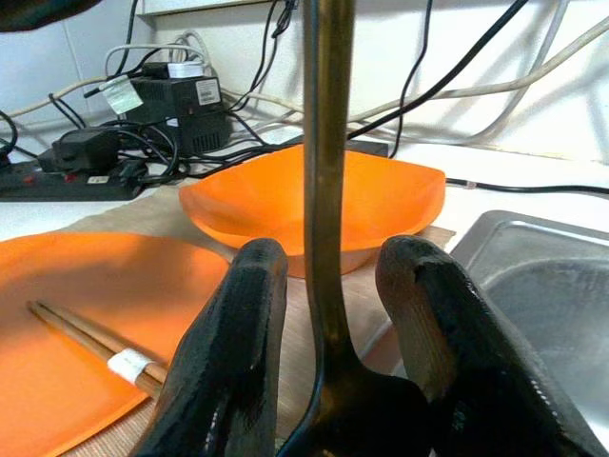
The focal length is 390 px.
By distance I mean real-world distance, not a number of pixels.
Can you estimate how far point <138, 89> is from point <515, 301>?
0.575m.
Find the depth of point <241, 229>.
0.315m.
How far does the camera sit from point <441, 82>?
0.356m.
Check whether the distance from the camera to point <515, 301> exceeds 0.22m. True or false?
True.
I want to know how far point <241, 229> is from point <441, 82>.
0.230m.
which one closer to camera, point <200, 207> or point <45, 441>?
Point <45, 441>.
